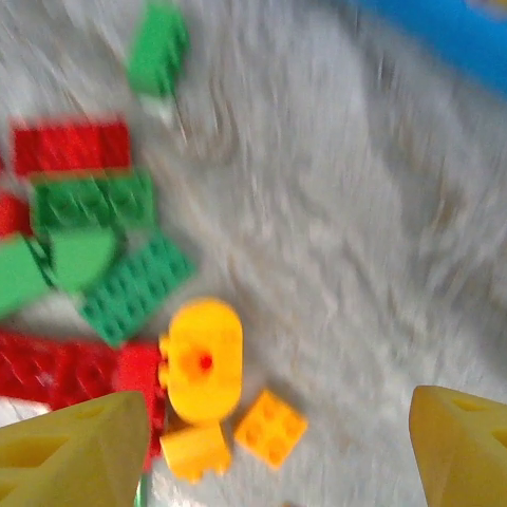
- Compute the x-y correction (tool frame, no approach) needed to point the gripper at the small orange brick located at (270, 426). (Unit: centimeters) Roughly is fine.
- 0 cm left, 11 cm down
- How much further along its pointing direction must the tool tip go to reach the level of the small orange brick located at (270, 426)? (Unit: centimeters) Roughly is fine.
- About 10 cm
